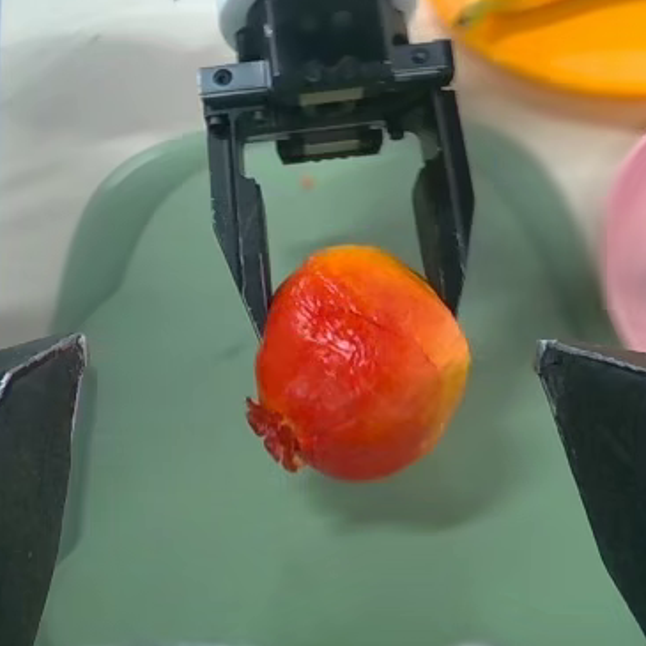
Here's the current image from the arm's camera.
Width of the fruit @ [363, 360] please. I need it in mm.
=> About 56 millimetres.
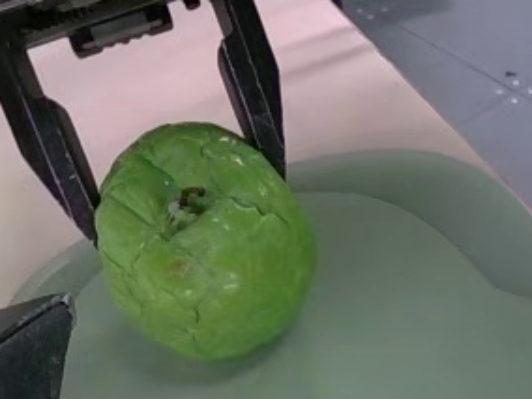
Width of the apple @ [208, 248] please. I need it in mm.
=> About 64 millimetres.
